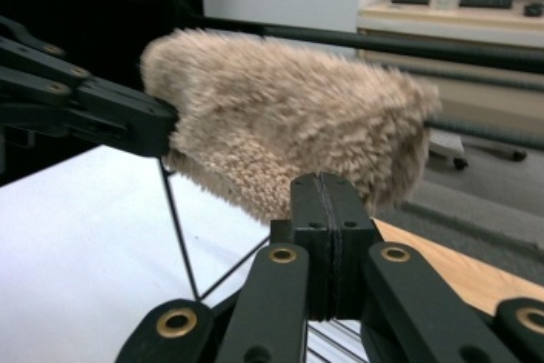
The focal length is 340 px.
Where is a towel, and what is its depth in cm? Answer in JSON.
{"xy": [292, 111], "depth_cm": 14.9}
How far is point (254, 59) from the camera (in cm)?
15.2
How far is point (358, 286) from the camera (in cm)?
7.9
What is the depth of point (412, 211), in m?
1.426
